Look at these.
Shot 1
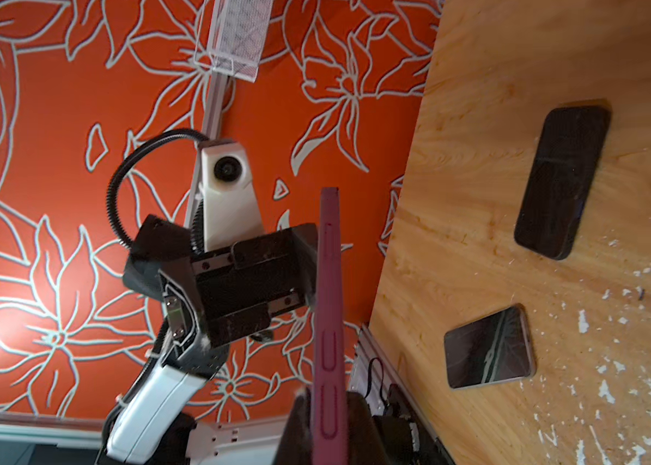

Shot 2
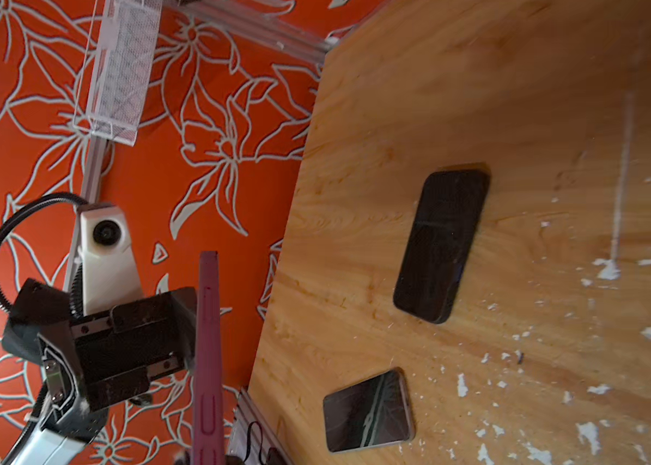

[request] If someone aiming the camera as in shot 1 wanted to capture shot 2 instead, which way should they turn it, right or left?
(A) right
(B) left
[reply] (A)
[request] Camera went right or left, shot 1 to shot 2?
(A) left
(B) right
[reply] (B)
